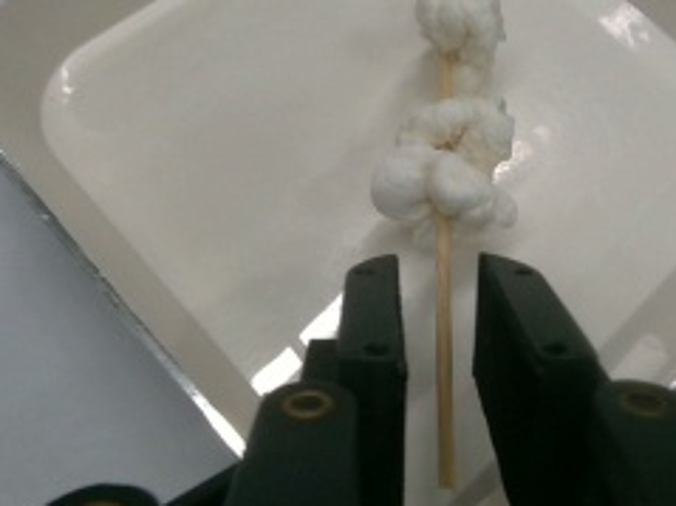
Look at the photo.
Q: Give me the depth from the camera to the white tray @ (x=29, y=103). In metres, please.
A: 0.138
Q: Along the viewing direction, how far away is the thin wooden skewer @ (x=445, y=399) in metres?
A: 0.101
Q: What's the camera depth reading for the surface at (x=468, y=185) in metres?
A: 0.097
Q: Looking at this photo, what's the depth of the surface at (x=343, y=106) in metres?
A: 0.143
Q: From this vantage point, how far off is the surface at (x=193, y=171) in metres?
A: 0.137
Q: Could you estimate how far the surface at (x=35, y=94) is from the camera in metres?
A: 0.140
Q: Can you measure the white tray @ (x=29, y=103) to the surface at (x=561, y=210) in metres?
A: 0.119
